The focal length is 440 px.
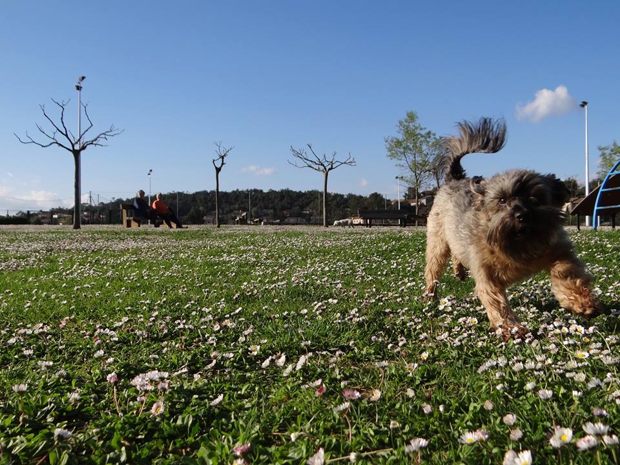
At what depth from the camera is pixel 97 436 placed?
2416mm

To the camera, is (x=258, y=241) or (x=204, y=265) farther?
(x=258, y=241)

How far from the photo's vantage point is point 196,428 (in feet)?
8.18

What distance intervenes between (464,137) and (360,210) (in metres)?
29.9

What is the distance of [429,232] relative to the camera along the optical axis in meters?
7.20

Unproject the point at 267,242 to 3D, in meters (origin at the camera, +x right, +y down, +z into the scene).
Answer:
(-1.50, 0.35, 15.51)

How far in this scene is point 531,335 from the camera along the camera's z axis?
12.5ft

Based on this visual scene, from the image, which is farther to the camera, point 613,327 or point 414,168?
point 414,168

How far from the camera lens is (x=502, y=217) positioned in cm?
447

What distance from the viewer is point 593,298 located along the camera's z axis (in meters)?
4.11

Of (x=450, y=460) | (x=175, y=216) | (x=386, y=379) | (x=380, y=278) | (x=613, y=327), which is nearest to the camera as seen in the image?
(x=450, y=460)

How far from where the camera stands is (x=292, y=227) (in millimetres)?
33812

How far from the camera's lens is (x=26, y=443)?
2244 mm

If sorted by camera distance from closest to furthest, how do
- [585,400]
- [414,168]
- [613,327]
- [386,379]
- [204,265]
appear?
[585,400] < [386,379] < [613,327] < [204,265] < [414,168]

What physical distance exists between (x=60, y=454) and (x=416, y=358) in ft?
8.05

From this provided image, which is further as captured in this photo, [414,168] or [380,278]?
[414,168]

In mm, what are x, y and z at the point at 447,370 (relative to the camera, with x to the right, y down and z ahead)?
(971, 976, 3148)

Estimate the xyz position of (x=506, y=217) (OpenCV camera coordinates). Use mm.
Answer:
(1961, -151, 4438)

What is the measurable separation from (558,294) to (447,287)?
2.24 meters

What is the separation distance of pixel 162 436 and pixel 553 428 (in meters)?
2.03

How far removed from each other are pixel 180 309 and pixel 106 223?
165ft

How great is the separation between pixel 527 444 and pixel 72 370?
3302 mm

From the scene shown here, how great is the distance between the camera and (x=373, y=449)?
7.28 feet
